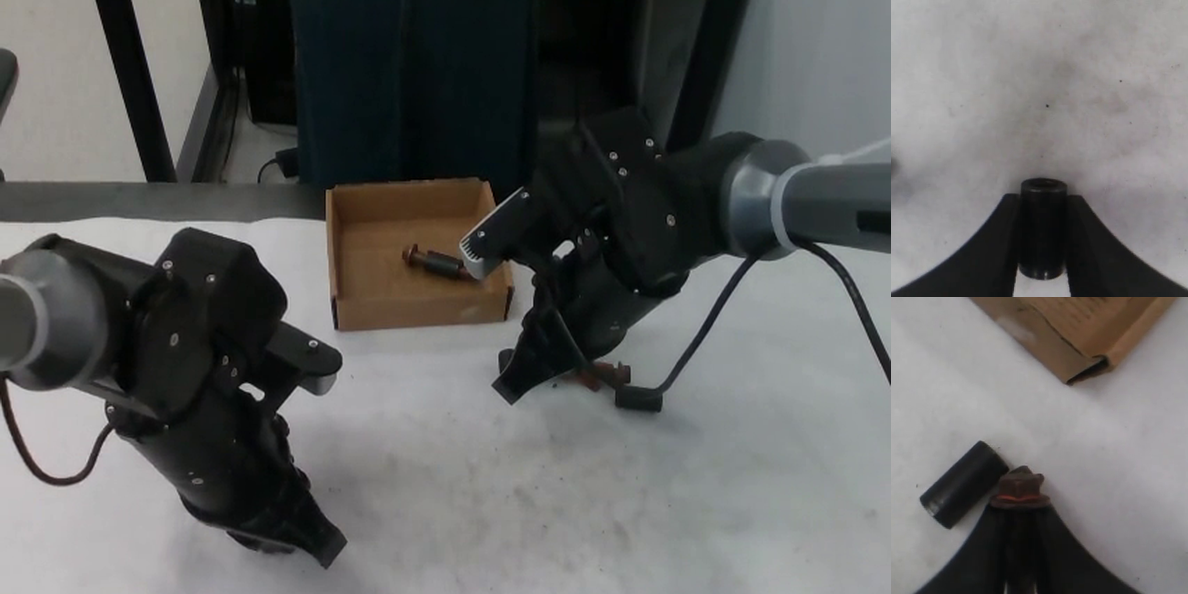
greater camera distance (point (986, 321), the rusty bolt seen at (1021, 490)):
point (986, 321)
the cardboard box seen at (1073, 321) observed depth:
16.0 cm
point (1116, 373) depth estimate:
16.6 cm
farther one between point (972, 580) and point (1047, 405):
point (1047, 405)
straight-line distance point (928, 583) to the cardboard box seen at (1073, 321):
13.0 cm
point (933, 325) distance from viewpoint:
14.6 cm
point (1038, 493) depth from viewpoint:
11.5 cm
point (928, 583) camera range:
7.1 cm
